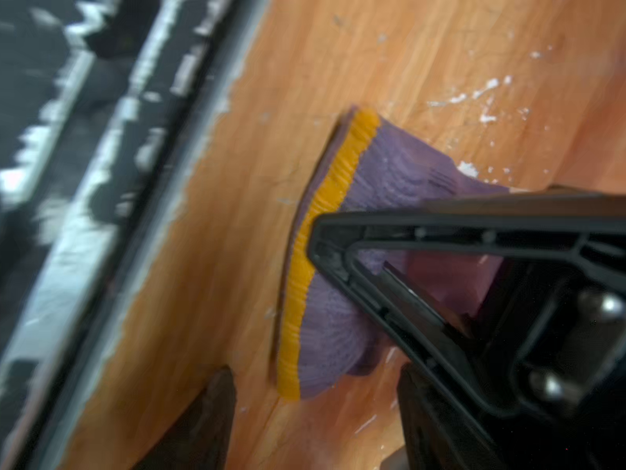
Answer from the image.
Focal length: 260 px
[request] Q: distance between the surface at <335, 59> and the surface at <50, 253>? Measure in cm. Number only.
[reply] 9.4
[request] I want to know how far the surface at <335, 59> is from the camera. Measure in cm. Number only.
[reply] 8.4
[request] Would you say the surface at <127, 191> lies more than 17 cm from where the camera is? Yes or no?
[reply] No
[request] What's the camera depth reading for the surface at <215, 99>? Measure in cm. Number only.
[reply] 7.1
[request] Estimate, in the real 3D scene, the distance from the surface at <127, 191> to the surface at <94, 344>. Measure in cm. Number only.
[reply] 4.1
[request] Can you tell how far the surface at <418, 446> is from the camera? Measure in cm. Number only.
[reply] 8.0
